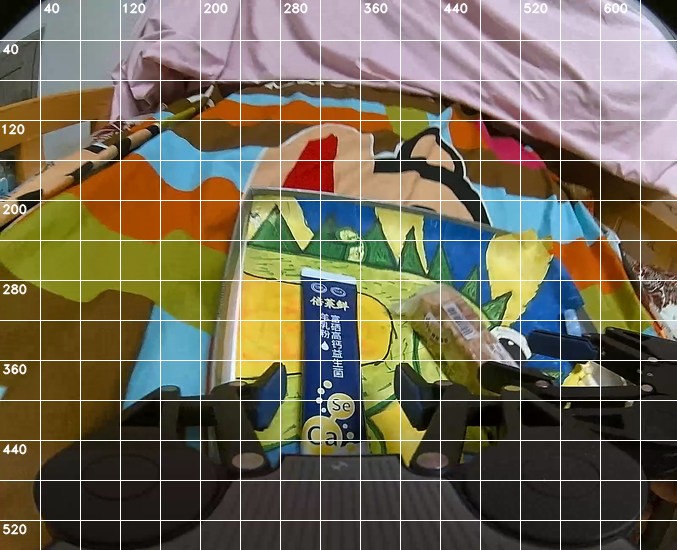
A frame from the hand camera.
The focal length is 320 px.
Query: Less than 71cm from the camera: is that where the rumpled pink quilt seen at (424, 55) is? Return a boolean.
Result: true
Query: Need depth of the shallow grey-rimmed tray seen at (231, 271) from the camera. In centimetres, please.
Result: 20.2cm
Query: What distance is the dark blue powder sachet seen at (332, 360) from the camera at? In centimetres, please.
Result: 19.4cm
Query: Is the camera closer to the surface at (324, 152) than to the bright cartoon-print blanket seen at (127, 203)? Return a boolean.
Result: false
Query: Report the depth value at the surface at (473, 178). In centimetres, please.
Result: 37.3cm
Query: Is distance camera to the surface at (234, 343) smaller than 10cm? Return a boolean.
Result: false
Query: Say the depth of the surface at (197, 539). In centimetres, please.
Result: 3.6cm
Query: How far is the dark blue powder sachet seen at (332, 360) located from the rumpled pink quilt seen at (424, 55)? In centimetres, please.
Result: 54.0cm
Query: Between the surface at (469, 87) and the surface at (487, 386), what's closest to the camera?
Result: the surface at (487, 386)
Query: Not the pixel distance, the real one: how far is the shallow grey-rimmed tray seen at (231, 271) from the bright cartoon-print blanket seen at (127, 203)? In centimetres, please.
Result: 11.8cm
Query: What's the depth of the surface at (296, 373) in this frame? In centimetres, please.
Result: 18.9cm
